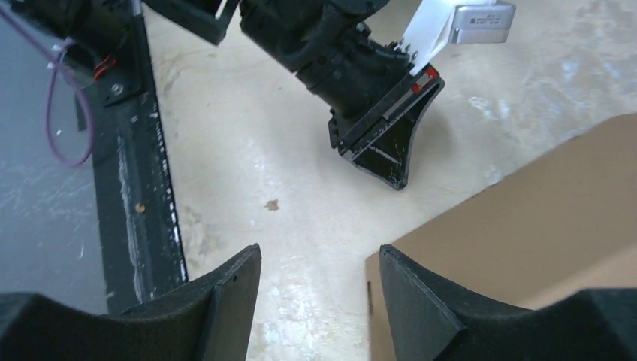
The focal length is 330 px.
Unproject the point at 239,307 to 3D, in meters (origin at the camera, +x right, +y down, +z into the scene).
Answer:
(-0.028, 0.041, 0.108)

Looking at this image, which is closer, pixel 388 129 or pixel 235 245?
pixel 388 129

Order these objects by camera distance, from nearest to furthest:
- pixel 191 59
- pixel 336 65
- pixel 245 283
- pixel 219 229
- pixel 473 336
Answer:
pixel 473 336, pixel 245 283, pixel 336 65, pixel 219 229, pixel 191 59

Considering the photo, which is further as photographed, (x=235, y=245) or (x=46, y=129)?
(x=46, y=129)

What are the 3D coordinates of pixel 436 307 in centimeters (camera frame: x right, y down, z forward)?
(2.6, 2.9, 7.5)

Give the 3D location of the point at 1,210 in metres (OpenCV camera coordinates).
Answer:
(-0.477, 0.040, 0.477)

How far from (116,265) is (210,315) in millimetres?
407

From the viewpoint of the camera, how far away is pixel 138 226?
0.414 metres

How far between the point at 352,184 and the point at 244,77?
201mm

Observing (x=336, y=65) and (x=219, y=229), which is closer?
(x=336, y=65)

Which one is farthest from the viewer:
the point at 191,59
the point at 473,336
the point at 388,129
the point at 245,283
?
the point at 191,59

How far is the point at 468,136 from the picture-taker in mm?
334

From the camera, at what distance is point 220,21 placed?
0.669 feet

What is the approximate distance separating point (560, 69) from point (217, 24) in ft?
1.070

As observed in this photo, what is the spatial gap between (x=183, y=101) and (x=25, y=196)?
0.926ft

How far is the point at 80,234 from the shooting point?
0.434 m

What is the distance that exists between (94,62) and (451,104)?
499 mm

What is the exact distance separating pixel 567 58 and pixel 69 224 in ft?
2.070

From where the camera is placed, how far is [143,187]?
42.4cm

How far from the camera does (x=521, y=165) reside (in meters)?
0.316

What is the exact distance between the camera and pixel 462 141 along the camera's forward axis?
1.096 feet

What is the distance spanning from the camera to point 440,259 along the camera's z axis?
0.261 metres

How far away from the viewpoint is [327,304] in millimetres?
340
